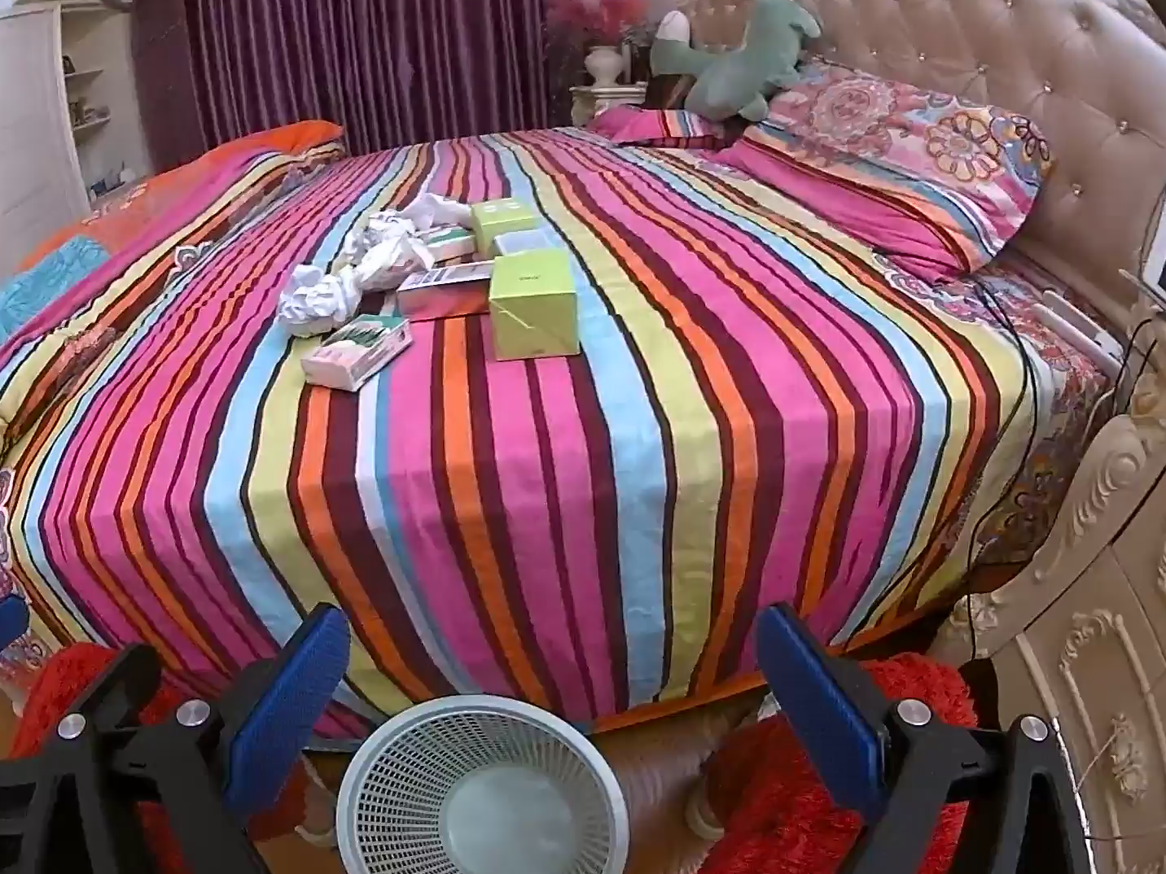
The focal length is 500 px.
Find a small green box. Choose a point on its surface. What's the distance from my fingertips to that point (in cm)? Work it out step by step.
Where the fingertips would meet: pixel (559, 603), depth: about 12.9 cm
Small green box: pixel (531, 294), depth: about 30.3 cm
Ahead = object depth - fingertip depth = 30.3 - 12.9 = 17.4 cm
Right of the fingertips: about -1.6 cm
Down from the fingertips: about -14.5 cm
Total distance = sqrt(ahead^2 + right^2 + down^2) = sqrt(17.4^2 + (-1.6)^2 + (-14.5)^2) = 22.7 cm
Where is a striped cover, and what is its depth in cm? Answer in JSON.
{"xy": [771, 419], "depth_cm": 29.8}
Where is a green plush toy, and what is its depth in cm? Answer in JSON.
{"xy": [734, 81], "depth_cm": 83.1}
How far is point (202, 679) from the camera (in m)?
0.358
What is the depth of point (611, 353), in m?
0.337
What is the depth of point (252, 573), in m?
0.295
